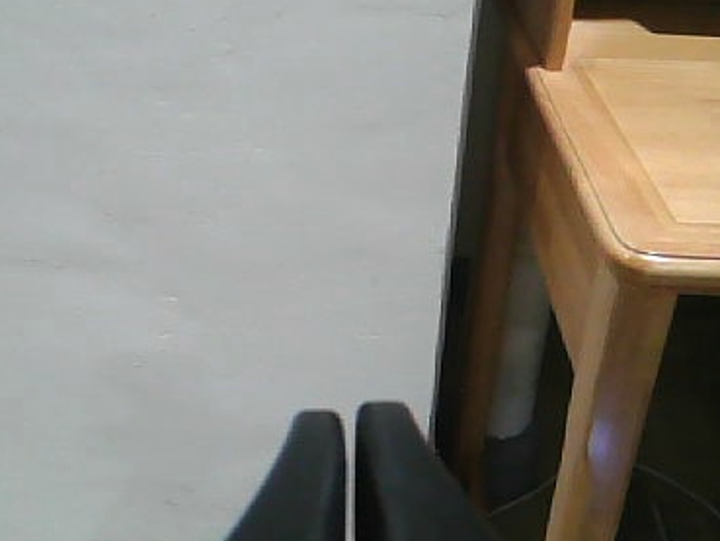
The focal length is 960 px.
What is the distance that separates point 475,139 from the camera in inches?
41.14

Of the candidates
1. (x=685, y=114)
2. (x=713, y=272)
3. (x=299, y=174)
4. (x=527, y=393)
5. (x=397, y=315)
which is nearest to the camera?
(x=713, y=272)

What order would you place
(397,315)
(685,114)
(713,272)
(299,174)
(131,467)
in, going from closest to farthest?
1. (713,272)
2. (685,114)
3. (299,174)
4. (397,315)
5. (131,467)

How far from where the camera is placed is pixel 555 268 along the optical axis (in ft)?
2.409

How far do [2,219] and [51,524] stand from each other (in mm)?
384

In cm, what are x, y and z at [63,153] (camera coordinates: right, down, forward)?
(-25.9, -10.2, 84.1)

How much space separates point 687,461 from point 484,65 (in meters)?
0.809

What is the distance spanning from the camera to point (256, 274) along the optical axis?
911 millimetres

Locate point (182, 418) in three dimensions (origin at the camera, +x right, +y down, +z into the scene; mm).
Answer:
(-183, 153, 1003)

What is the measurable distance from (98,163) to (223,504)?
0.422 meters

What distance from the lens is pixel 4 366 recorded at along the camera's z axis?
3.161 ft

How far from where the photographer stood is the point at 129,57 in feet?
2.614

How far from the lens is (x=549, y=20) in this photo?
0.798 meters

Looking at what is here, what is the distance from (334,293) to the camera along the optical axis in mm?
925

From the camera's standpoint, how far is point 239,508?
1073mm

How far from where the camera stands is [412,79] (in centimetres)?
80.9

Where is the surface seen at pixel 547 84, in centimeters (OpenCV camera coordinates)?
(15.2, -15.1, 78.4)

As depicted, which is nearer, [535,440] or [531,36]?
[531,36]

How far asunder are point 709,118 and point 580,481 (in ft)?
0.950

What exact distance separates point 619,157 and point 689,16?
0.361 m

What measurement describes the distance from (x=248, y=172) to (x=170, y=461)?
0.355m

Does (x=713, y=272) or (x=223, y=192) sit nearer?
(x=713, y=272)
